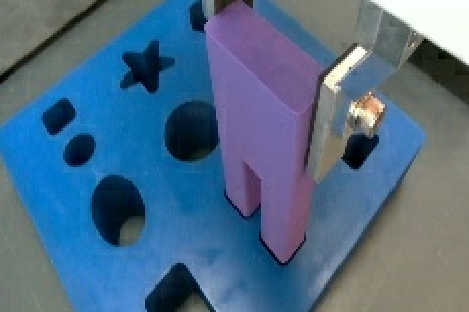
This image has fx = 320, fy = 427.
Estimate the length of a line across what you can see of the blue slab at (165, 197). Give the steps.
Actual span ~ 23.7 cm
Opposite edges: (33, 104), (315, 303)
Span in pixels = sqrt((315 - 33)**2 + (303 - 104)**2) = 345 px
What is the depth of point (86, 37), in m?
0.35
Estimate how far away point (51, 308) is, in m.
0.23
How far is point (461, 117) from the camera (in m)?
0.29
